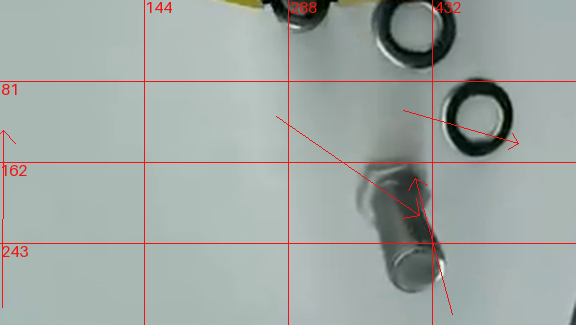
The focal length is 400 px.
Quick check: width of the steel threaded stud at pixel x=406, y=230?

roughly 18 millimetres

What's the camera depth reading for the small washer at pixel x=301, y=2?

roughly 124 millimetres

